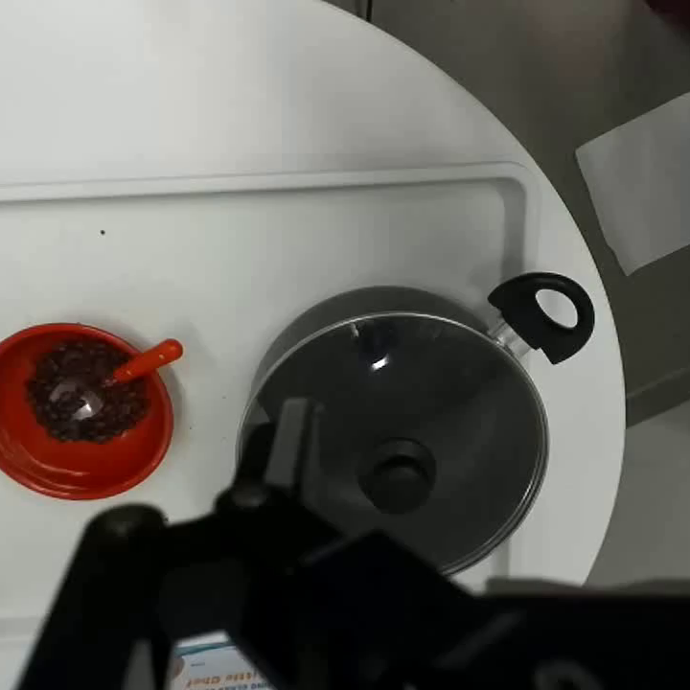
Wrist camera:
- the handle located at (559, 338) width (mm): 76
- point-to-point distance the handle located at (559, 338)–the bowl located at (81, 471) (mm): 433
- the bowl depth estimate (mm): 632
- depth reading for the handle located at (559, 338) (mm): 563
